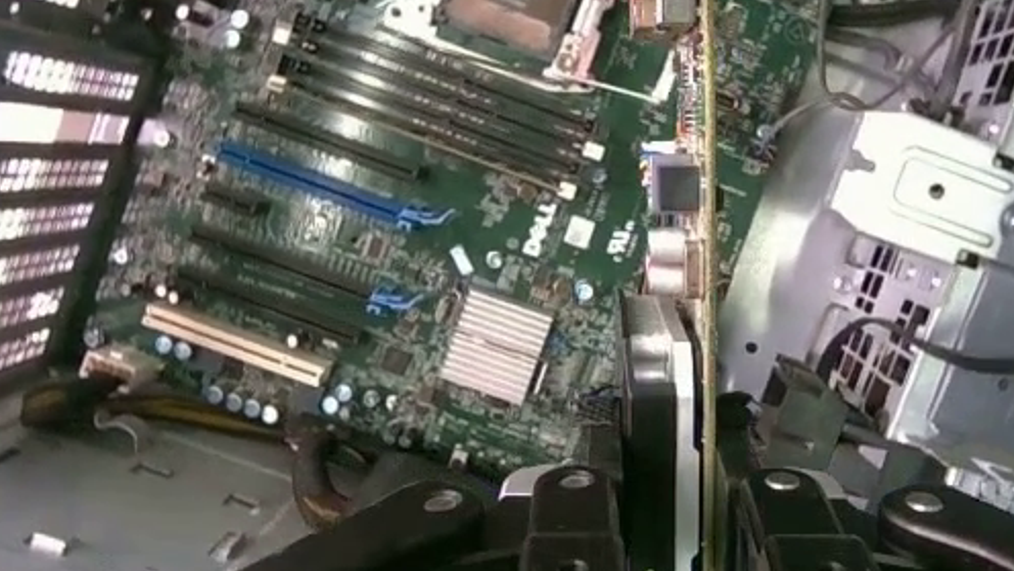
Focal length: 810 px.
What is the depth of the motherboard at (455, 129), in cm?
38.0
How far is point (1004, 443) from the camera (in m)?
0.31
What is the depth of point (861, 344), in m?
0.36
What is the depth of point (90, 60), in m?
0.33
